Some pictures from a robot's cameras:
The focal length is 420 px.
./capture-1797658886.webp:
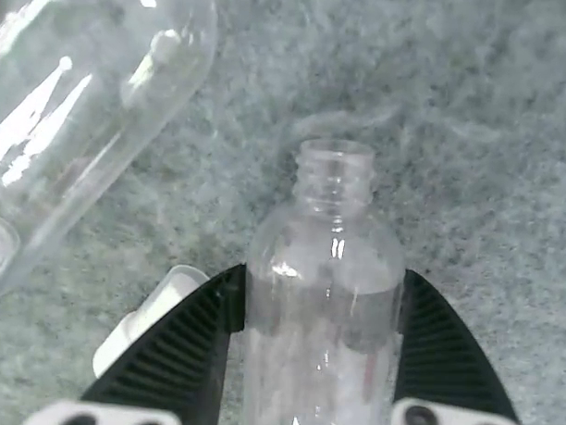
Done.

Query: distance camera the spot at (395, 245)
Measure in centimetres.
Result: The camera's distance to the spot at (395, 245) comes out to 12.6 cm.
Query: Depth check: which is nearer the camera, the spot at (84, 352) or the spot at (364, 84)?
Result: Measured from the camera, the closer of the spot at (84, 352) and the spot at (364, 84) is the spot at (364, 84).
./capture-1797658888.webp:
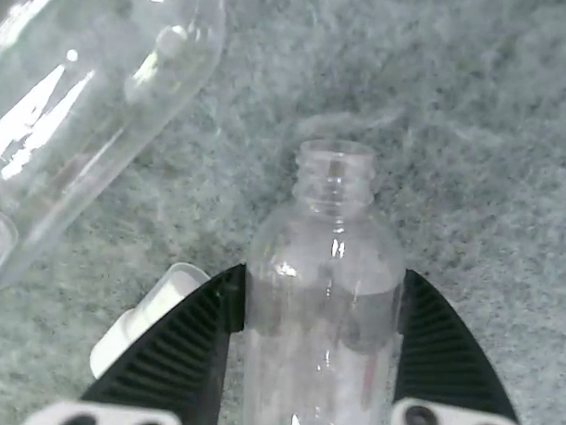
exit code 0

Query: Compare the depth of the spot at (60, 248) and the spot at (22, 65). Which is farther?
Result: Of the pair the spot at (60, 248) and the spot at (22, 65), the one farther out is the spot at (60, 248).
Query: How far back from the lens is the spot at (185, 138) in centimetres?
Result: From where the picture was taken, the spot at (185, 138) is about 11.9 cm away.
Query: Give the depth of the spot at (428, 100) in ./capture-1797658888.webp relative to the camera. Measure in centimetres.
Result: Seen from the camera, the spot at (428, 100) in ./capture-1797658888.webp lies at a depth of 11.1 cm.
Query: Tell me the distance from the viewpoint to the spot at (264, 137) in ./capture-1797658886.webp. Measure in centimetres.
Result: The scene depth at the spot at (264, 137) in ./capture-1797658886.webp is 11.8 cm.
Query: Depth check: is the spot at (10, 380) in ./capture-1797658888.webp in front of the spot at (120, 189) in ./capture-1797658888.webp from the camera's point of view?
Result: No
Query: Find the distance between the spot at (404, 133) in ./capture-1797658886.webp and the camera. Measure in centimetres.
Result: Looking through the camera, the spot at (404, 133) in ./capture-1797658886.webp is about 11.6 cm away.
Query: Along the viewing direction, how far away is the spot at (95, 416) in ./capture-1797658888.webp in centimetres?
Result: Measured from the camera, the spot at (95, 416) in ./capture-1797658888.webp is 7.4 cm away.
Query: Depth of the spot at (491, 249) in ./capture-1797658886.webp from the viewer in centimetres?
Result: The spot at (491, 249) in ./capture-1797658886.webp has a depth from the camera of 12.9 cm.
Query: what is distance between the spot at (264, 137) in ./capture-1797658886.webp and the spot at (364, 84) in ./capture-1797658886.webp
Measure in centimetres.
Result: The 3D distance between the spot at (264, 137) in ./capture-1797658886.webp and the spot at (364, 84) in ./capture-1797658886.webp comes to 3.1 cm.
